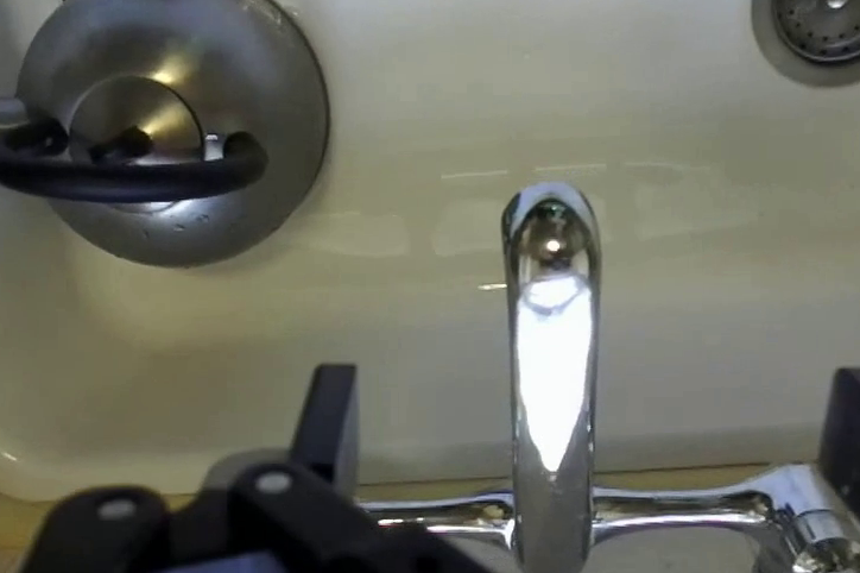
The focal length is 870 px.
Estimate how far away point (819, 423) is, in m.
0.51
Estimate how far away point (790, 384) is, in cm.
55.0
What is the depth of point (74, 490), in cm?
54.4
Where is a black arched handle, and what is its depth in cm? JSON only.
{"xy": [18, 167], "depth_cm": 40.3}
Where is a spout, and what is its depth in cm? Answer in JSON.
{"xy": [551, 250], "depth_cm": 24.8}
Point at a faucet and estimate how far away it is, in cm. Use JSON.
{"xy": [545, 517], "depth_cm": 30.4}
